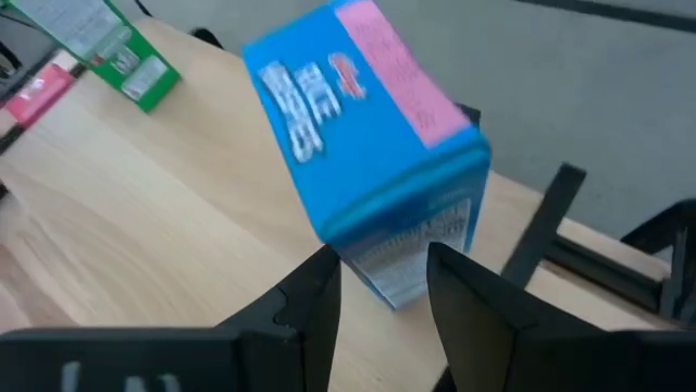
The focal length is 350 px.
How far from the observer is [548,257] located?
0.300 meters

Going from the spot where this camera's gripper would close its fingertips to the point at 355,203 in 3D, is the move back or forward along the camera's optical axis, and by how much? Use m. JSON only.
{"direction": "back", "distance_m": 0.032}

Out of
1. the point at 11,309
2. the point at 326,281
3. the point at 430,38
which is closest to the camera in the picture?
the point at 326,281

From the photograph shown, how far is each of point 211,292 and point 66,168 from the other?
0.618 feet

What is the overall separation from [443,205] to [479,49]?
1.592 m

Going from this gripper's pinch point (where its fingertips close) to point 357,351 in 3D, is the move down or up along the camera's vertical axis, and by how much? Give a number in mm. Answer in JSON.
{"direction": "down", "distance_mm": 59}

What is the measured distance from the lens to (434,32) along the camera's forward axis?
61.29 inches

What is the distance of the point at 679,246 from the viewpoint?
27.4cm

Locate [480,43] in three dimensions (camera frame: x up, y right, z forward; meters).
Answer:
(0.662, 0.540, 1.474)

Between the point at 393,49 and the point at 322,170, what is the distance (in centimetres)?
3.7

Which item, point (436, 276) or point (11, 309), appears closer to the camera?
point (436, 276)

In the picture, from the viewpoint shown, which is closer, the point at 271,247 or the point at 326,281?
the point at 326,281

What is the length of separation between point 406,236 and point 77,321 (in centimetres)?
46.8

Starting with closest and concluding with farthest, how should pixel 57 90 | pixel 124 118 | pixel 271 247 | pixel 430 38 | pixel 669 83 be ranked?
pixel 271 247
pixel 124 118
pixel 57 90
pixel 669 83
pixel 430 38

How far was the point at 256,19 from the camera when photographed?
1.923m

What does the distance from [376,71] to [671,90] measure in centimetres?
159.7

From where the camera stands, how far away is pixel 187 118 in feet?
0.907

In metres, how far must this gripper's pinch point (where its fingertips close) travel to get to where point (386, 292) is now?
0.038

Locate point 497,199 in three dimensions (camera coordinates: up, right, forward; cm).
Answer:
(0.0, 8.0, 19.2)

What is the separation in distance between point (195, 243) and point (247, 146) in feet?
0.247

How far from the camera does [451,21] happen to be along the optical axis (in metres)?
1.557

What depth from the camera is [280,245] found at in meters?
0.212

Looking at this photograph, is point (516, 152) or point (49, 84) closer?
point (49, 84)

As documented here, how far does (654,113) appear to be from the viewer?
3.870 feet

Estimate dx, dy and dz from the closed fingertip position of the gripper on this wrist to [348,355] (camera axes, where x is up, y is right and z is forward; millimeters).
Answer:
(-61, -13, 69)

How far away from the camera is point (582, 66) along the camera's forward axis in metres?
1.315

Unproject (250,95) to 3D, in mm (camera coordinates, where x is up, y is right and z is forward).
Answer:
(80, -78, 268)
